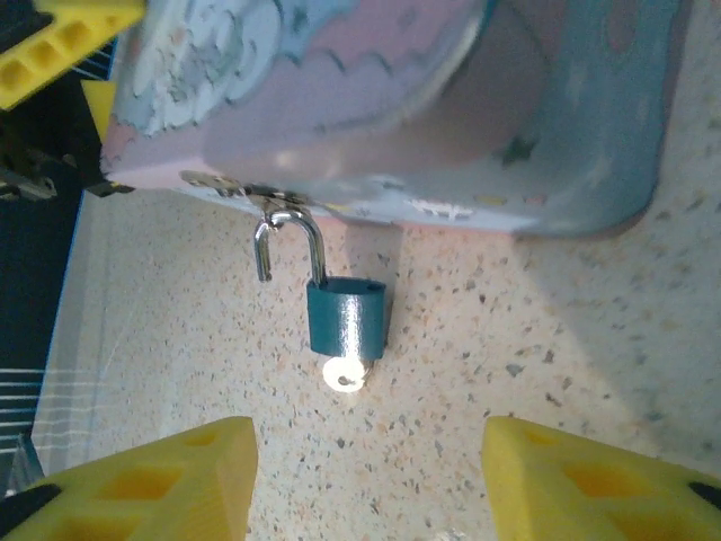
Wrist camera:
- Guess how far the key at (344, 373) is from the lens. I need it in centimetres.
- Looks like 15.3 centimetres.
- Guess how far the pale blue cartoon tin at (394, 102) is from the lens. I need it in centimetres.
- Looks like 5.7 centimetres.
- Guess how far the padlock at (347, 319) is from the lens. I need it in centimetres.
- Looks like 13.3 centimetres.
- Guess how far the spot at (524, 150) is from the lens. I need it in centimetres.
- Looks like 6.8 centimetres.
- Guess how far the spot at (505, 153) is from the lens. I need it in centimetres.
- Looks like 6.8 centimetres.
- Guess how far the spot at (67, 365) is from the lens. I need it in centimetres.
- Looks like 48.5 centimetres.
